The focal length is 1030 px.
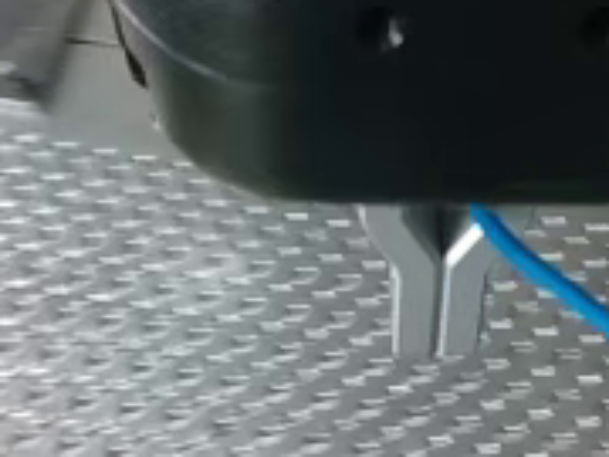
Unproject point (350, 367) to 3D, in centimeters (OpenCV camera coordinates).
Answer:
(2.0, 6.0, 44.3)

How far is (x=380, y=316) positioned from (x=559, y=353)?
80 mm

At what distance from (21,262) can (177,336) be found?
0.084m

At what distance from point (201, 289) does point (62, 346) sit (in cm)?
6.5

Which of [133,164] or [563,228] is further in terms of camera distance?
[133,164]

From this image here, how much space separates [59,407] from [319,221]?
144mm

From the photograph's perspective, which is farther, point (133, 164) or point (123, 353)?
point (133, 164)

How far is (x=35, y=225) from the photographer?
1.615 feet

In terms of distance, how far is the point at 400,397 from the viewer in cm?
43.4

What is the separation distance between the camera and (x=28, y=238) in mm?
488

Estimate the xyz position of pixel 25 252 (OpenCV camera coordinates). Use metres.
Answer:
(-0.129, 0.011, 0.484)

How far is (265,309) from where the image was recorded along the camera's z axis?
1.512 ft

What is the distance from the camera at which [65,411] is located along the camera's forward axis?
43.9cm

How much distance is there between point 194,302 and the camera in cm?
46.6

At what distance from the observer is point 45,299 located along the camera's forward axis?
471 millimetres

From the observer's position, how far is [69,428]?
0.434 m

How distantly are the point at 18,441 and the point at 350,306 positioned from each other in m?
0.152

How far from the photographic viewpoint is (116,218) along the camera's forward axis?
0.492 m

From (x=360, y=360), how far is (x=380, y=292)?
3.6cm

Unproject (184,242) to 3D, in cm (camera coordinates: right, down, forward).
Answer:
(-5.6, 0.6, 48.3)
